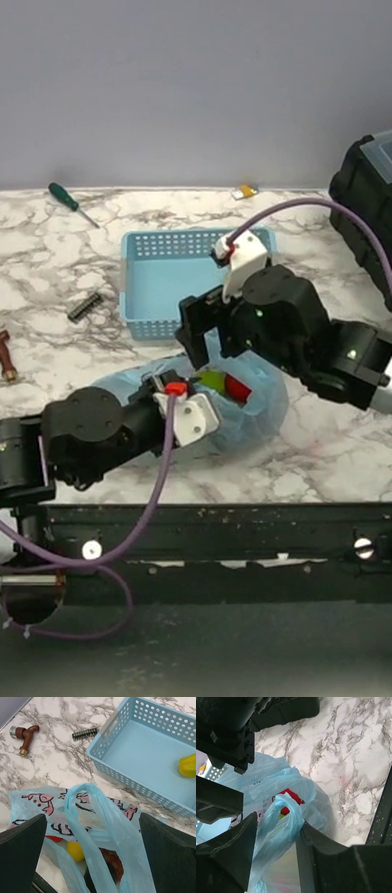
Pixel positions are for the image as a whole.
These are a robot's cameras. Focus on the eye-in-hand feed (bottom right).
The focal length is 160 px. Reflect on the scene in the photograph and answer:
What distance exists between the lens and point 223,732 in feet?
0.393

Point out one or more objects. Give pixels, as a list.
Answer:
- bunched loop handle (279, 827)

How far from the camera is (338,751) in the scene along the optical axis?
1.583 feet

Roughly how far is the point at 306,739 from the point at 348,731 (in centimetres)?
13.4

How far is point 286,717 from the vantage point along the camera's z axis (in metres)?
0.583

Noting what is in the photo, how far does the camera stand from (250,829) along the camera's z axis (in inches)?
4.31

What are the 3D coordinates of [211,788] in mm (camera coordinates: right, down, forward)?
(-66, -5, 122)

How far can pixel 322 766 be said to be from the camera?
0.480 metres

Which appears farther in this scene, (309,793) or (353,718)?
(353,718)

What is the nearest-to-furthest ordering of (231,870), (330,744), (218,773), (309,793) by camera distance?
(231,870), (309,793), (330,744), (218,773)

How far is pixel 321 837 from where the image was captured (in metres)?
0.091

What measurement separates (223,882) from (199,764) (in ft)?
2.529

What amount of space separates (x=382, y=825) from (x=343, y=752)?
22.5 centimetres

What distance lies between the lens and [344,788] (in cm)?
43.1

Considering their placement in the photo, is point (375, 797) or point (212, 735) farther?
point (375, 797)

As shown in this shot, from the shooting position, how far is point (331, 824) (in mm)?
405

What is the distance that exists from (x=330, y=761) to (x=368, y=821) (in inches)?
7.74

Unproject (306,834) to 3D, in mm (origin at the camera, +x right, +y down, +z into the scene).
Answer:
(7, 23, 94)
